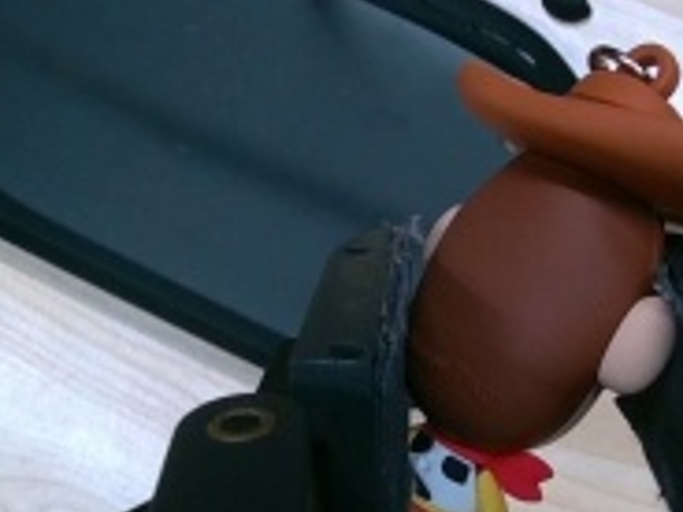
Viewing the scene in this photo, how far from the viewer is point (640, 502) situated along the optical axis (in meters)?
0.295

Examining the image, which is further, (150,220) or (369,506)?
(150,220)

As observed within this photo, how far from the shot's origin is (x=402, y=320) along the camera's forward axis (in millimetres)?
91

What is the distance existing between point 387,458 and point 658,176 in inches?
1.60

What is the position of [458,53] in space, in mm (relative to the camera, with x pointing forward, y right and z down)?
(315, 47, -80)

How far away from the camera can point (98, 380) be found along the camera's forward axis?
33.0 centimetres

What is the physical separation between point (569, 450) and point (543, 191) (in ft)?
0.773

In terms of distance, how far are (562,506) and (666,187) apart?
245mm

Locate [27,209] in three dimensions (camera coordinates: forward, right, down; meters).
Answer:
(0.337, -0.121, -0.018)

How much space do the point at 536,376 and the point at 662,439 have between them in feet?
0.054

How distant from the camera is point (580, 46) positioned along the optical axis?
31.3cm

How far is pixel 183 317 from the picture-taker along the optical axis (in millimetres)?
318

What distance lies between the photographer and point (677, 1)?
30.8 cm

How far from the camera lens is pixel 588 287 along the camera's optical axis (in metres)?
0.085

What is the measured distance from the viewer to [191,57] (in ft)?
1.084

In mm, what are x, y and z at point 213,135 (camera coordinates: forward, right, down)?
(327, -49, -47)

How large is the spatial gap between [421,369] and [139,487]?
26.0cm

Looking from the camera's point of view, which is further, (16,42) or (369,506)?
(16,42)

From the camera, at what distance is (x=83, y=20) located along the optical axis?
1.106 ft

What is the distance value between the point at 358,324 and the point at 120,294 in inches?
9.96

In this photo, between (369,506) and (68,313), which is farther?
(68,313)
